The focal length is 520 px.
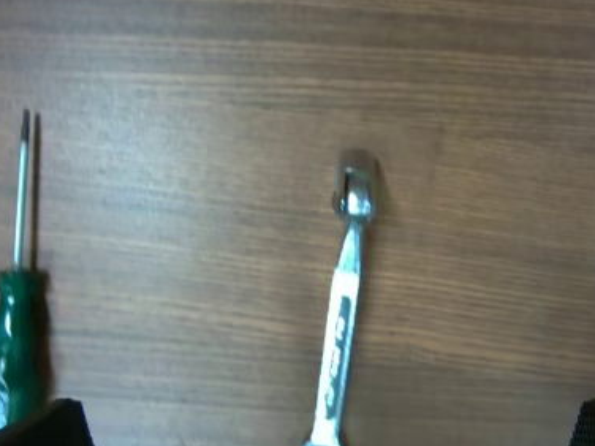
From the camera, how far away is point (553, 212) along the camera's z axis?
0.702 feet

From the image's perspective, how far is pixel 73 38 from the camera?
0.721 feet

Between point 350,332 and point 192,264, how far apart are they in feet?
0.24

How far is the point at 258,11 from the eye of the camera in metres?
0.22

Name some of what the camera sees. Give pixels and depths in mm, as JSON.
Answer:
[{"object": "green-handled screwdriver", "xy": [10, 298], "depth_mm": 210}]

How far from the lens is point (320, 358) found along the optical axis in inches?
8.66

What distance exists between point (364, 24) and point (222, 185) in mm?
89

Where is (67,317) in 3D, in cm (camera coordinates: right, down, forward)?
(-9.7, 4.0, 22.3)

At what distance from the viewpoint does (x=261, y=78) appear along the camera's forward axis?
0.22 m

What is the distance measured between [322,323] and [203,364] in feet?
0.18

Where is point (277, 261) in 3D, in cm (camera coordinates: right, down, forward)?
(-0.8, 1.7, 21.9)

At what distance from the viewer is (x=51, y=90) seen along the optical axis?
0.724 ft

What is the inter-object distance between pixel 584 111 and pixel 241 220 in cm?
15.3

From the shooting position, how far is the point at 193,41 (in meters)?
0.22

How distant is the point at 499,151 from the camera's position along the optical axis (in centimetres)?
21.4
